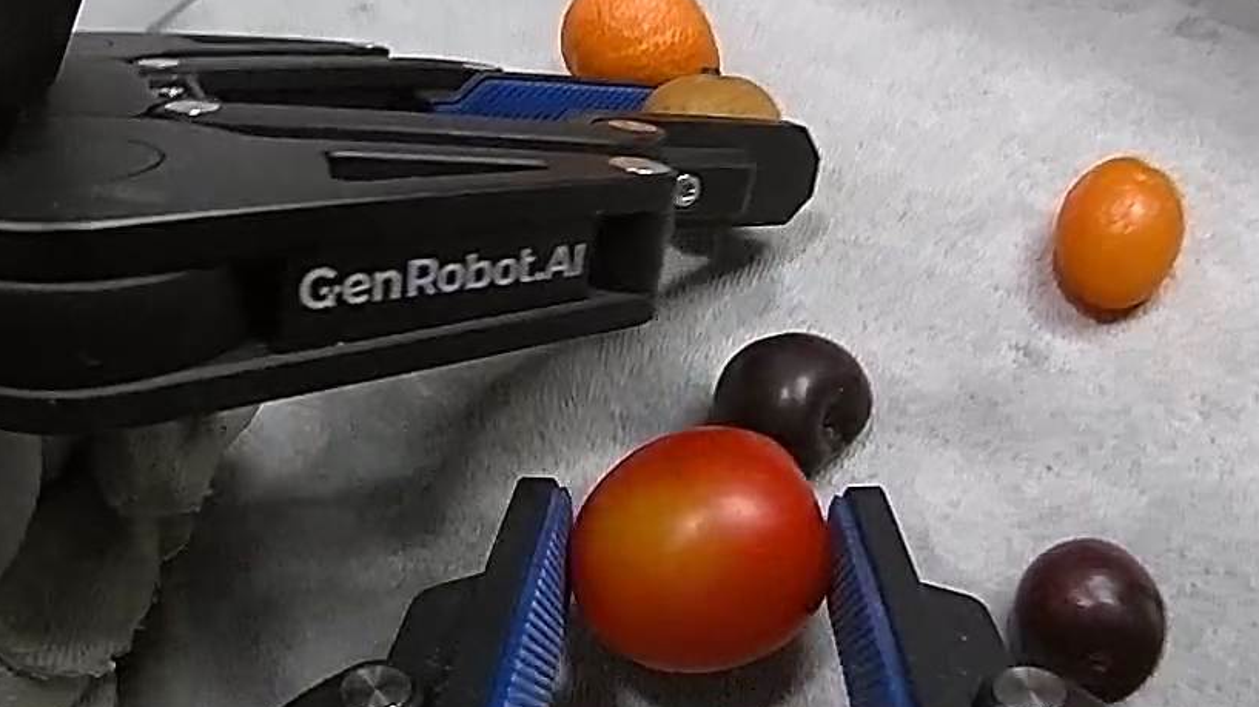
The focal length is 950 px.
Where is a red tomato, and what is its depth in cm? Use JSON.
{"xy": [703, 538], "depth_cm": 11.5}
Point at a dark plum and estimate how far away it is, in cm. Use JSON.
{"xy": [1088, 615], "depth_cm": 11.0}
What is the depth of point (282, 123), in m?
0.100
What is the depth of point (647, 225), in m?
0.105
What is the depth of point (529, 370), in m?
0.175
